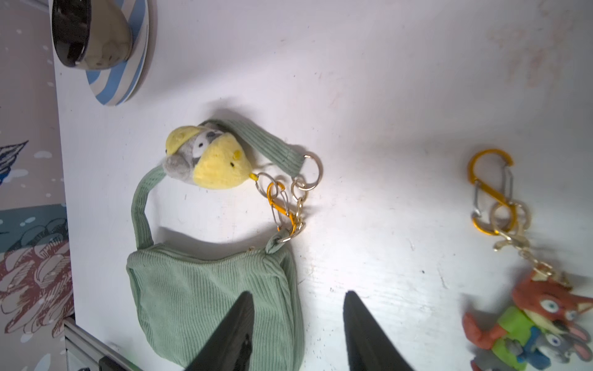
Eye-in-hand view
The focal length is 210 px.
the dark bowl near (90, 35) left-right offset	left by 25.4 centimeters
the orange S-shaped carabiner near (282, 209) left-right offset	left by 1.6 centimeters
the fox figurine keychain near (529, 321) left-right offset	right by 13.8 centimeters
the grey-and-yellow plush charm near (208, 161) left-right offset	left by 7.9 centimeters
TCP to the grey-and-yellow plush charm near (208, 161) along tool axis	10.9 centimeters
